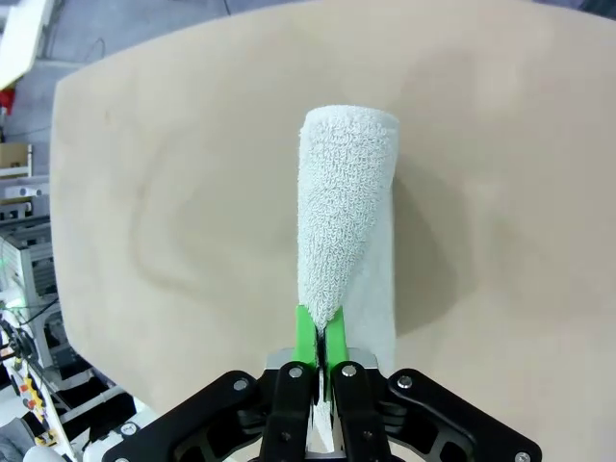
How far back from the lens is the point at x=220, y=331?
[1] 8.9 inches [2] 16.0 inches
2
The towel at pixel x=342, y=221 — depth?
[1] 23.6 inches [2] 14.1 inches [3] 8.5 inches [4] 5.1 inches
4
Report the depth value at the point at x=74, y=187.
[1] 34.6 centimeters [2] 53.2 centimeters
2
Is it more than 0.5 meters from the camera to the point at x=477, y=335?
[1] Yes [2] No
2
